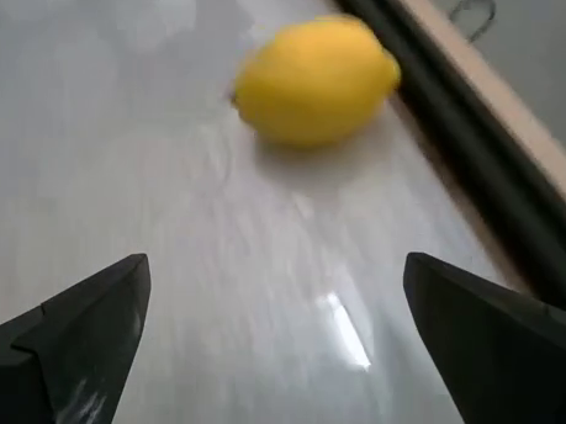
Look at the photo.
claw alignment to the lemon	Right 0.02 m and up 0.05 m.
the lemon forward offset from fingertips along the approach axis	0.07 m.
